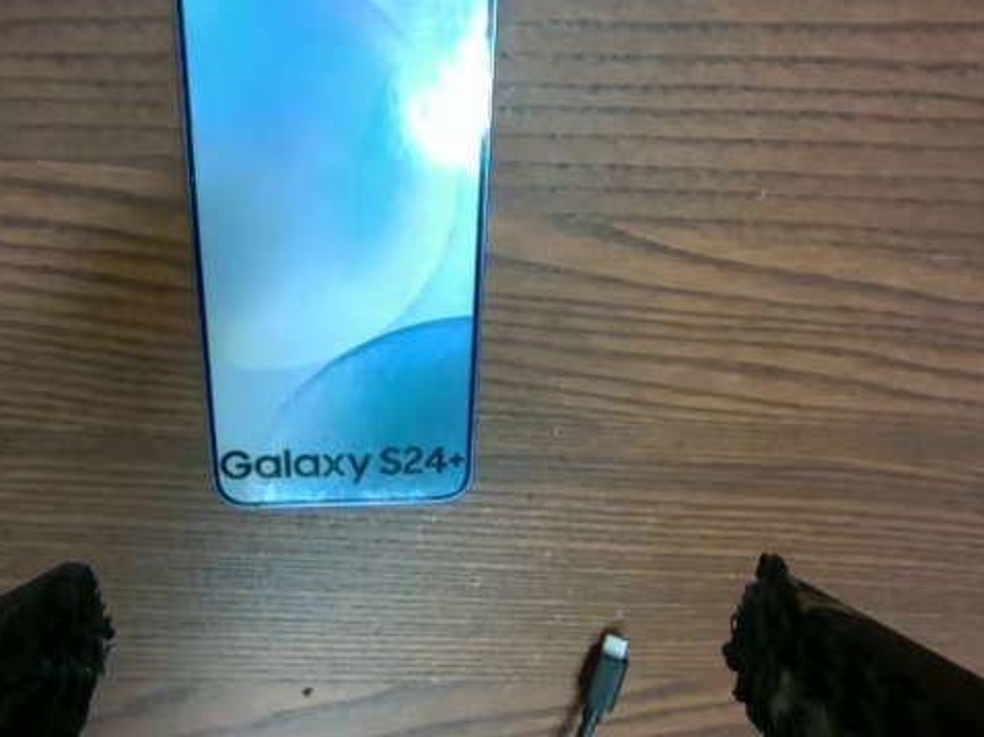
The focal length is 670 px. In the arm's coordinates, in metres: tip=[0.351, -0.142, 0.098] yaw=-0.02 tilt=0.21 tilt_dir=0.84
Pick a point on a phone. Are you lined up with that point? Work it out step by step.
Phone: pixel (334, 81)
Spot straight below the gripper: (382, 387)
Error right in the image ≈ -0.011 m
Error up in the image ≈ 0.080 m
Image right, in the arm's axes = (cos(yaw), sin(yaw)) = (cos(-0.02), sin(-0.02)) = (1.000, -0.020)
Image up, in the arm's axes = (-sin(yaw), cos(yaw)) = (0.020, 1.000)
Move = error right × image right + error up × image up = -0.011 × (1.000, -0.020) + 0.080 × (0.020, 1.000) = (-0.009, 0.080) m
Target = tip + move = (0.351, -0.142) + (-0.009, 0.080) = (0.342, -0.062) m
Length of the move = √((-0.009)² + 0.080²) = 0.081 m
Lined up (within 0.02 m)? 0.081 ≥ 0.02, so no
